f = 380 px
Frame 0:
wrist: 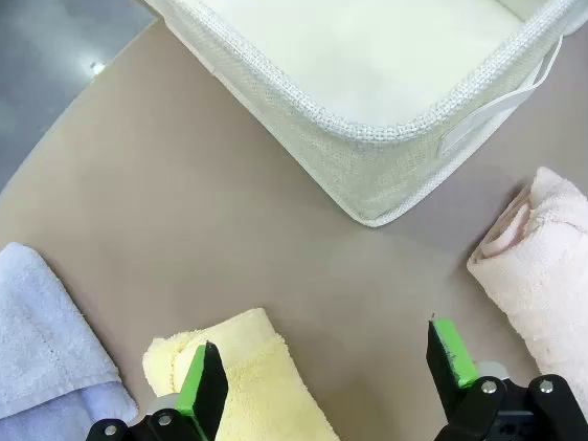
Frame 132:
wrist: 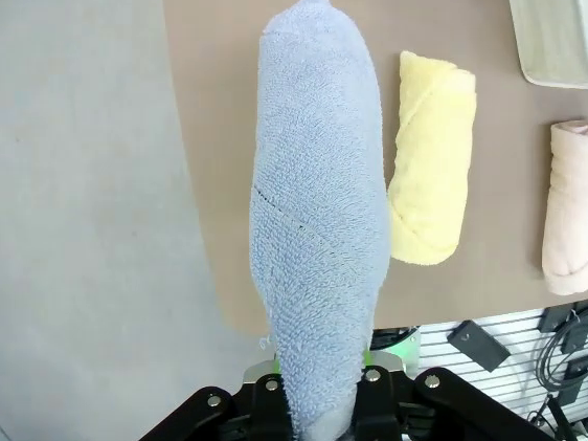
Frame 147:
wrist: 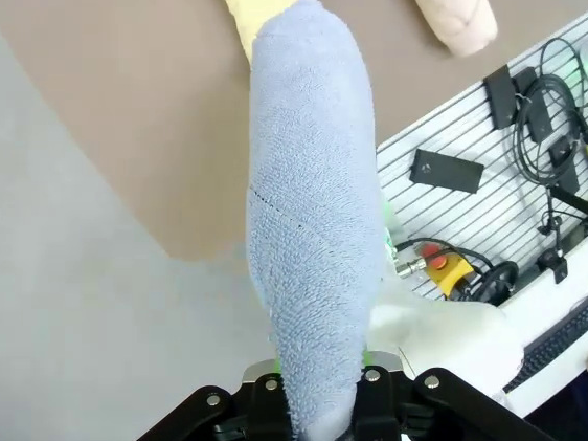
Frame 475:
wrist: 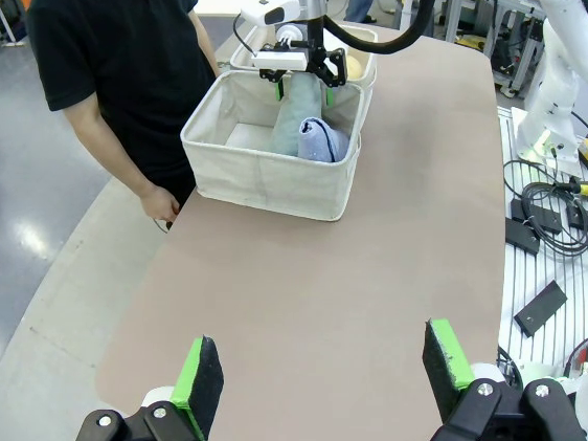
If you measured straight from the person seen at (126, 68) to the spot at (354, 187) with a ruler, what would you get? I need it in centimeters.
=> 50.3 centimetres.
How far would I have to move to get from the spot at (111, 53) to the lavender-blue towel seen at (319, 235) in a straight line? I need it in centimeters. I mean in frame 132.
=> 144.4 centimetres.
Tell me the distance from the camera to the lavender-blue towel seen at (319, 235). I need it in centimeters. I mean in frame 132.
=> 13.2 centimetres.
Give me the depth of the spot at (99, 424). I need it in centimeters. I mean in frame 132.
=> 198.3 centimetres.
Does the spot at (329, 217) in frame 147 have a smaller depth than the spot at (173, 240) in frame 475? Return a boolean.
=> True
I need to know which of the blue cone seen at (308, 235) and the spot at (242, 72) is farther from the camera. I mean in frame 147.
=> The spot at (242, 72).
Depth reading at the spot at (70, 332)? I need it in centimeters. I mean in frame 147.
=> 140.4 centimetres.
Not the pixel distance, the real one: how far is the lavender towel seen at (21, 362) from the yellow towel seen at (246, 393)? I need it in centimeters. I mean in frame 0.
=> 15.5 centimetres.
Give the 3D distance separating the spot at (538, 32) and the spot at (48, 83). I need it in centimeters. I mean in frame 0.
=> 202.1 centimetres.
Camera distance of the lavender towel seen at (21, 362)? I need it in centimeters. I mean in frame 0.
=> 19.2 centimetres.
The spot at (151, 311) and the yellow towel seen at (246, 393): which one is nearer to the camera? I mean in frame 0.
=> The yellow towel seen at (246, 393).
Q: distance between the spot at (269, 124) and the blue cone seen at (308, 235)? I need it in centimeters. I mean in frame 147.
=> 5.9 centimetres.
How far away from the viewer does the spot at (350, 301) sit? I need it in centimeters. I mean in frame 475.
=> 58.1 centimetres.
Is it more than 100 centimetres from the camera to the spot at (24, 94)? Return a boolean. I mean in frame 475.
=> True
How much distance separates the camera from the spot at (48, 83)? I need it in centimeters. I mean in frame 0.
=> 152.3 centimetres.
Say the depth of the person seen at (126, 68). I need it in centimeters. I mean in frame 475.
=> 65.8 centimetres.
